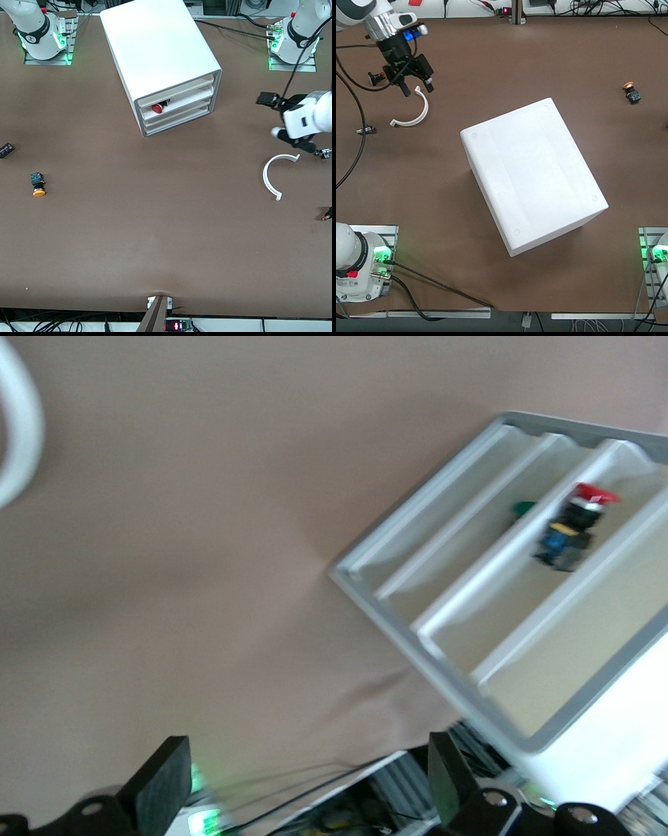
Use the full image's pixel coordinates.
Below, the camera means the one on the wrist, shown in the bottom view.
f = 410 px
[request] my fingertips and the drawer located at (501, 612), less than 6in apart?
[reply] No.
